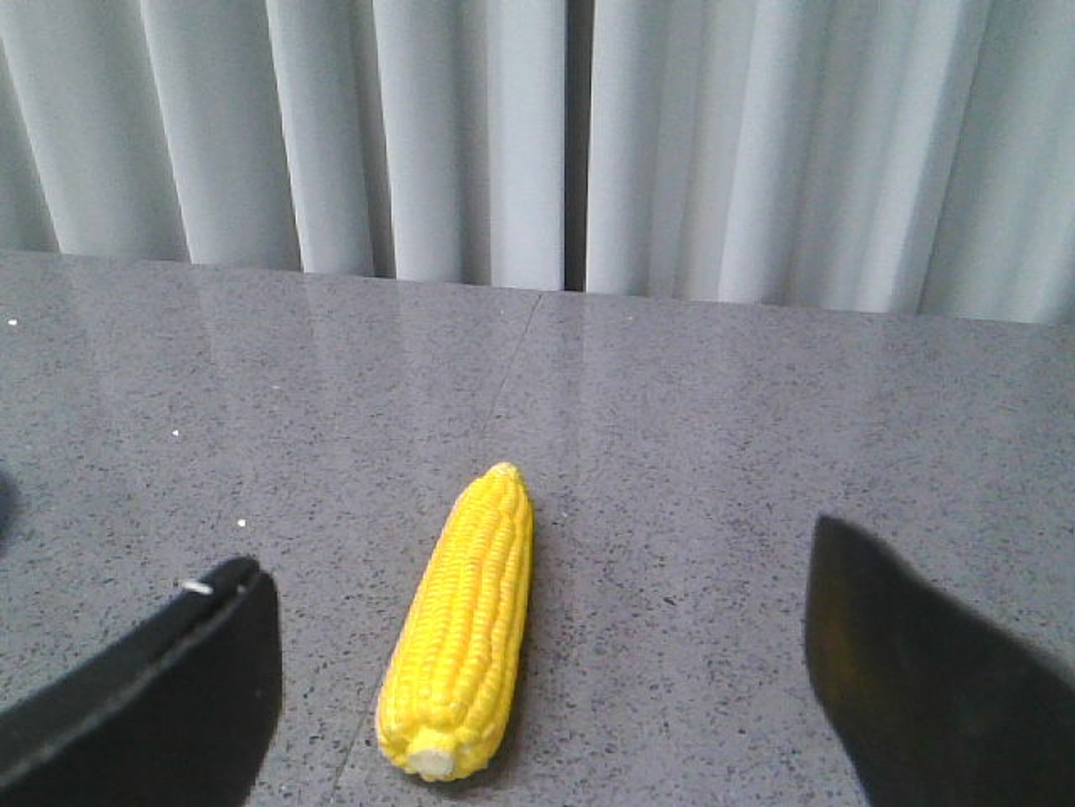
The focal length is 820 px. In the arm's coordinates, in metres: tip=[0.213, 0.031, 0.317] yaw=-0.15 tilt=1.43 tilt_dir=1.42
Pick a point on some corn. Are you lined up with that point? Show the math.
Corn: at (449, 680)
Where the gripper would land if it went straight down: below the image
Gap right in the image ≈ -0.042 m
Gap up in the image ≈ 0.129 m
Image right, in the arm's axes = (cos(yaw), sin(yaw)) = (cos(-0.15), sin(-0.15)) = (0.989, -0.149)
Image up, in the arm's axes = (-sin(yaw), cos(yaw)) = (0.149, 0.989)
Move = gap right · image right + gap up · image up = -0.042 · (0.989, -0.149) + 0.129 · (0.149, 0.989) = (-0.022, 0.134) m
New position = tip + move = (0.213, 0.031) + (-0.022, 0.134) = (0.191, 0.165) m
Distance to move = √((-0.022)² + 0.134²) = 0.136 m
Lined up (within 0.02 m)? 0.136 ≥ 0.02, so no
